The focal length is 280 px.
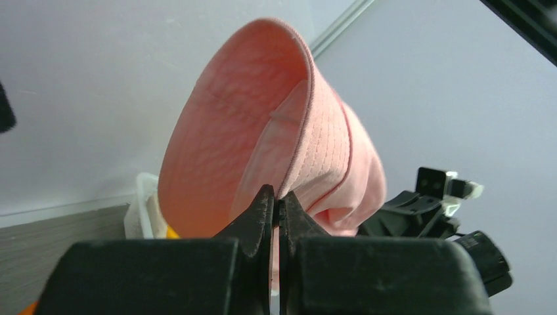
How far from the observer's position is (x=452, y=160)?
0.691 metres

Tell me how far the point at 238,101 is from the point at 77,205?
49.6 cm

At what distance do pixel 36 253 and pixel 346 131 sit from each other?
48.4 cm

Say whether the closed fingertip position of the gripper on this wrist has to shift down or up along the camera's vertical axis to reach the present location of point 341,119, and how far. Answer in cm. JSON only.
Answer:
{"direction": "up", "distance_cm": 3.9}

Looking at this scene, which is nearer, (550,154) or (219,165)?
(219,165)

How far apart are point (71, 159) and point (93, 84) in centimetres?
14.7

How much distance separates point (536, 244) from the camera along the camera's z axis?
0.655 metres

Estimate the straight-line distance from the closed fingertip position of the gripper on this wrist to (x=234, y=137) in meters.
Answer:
0.054

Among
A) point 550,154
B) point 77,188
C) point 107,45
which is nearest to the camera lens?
point 107,45

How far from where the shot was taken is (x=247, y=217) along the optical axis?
0.098m

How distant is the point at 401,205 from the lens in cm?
32.6

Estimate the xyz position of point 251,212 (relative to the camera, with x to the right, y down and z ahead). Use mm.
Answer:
(-10, 19, 103)

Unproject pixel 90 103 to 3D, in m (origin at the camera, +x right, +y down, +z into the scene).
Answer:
(-0.251, -0.075, 0.377)

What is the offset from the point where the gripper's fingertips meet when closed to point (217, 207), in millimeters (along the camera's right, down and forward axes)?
(-36, 13, 32)

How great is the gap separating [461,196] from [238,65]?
0.319 meters

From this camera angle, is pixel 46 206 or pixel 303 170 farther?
pixel 46 206

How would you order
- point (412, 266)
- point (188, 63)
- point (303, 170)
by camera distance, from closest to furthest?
point (412, 266) < point (303, 170) < point (188, 63)

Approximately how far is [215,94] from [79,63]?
0.809ft

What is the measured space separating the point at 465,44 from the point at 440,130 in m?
0.214

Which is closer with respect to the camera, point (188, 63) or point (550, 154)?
point (188, 63)

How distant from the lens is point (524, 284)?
0.660 m

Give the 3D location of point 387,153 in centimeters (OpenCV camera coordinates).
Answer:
(27.8, -1.6, 72.3)

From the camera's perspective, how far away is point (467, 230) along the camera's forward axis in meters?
0.688

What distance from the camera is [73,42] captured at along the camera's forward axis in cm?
29.8

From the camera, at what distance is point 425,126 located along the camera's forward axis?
0.703m

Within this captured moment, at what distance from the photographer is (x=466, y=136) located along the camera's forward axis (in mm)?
684

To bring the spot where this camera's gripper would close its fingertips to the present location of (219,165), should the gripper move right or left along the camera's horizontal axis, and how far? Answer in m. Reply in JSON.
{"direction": "left", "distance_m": 0.036}
